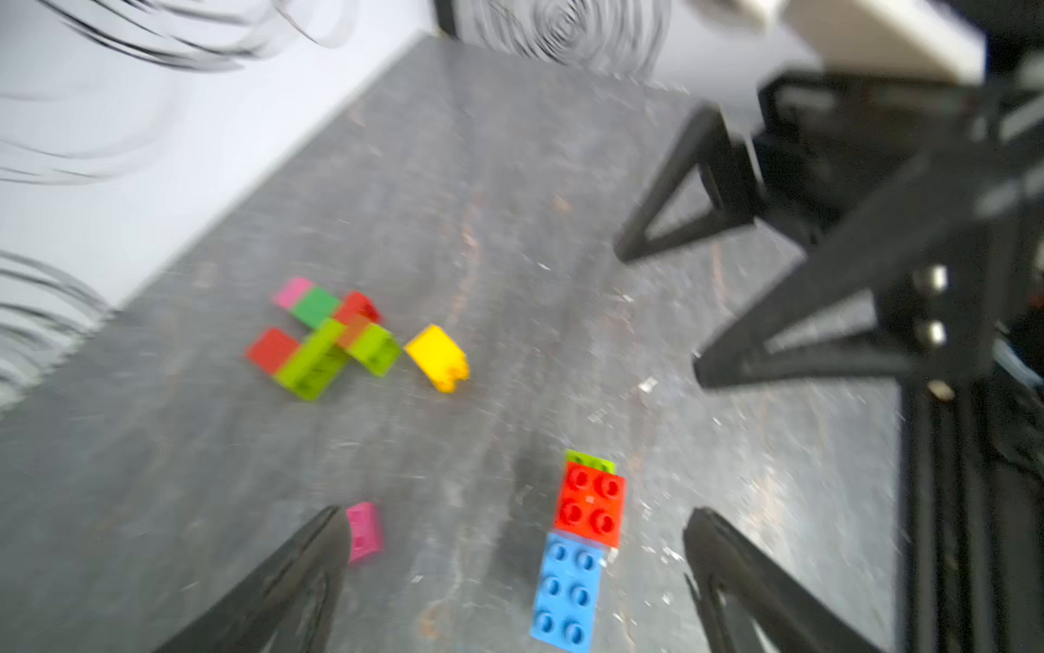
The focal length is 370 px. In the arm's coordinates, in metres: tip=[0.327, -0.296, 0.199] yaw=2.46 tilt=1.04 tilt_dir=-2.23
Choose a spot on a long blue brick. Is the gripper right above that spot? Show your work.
Long blue brick: at (566, 593)
Going straight down, the gripper lands at: (531, 562)
Gap right in the image ~ 0.020 m
Gap up in the image ~ -0.016 m
Image right, in the arm's axes = (cos(yaw), sin(yaw)) = (cos(2.46), sin(2.46)) = (-0.777, 0.630)
Image up, in the arm's axes = (-sin(yaw), cos(yaw)) = (-0.630, -0.777)
Move = gap right * image right + gap up * image up = 0.020 * (-0.777, 0.630) + (-0.016) * (-0.630, -0.777) = (-0.005, 0.025) m
New position = tip + move = (0.327, -0.296) + (-0.005, 0.025) = (0.322, -0.271) m
Distance to move = sqrt((-0.005)**2 + 0.025**2) = 0.025 m
Lined up (within 0.02 m)? 0.025 >= 0.02, so no
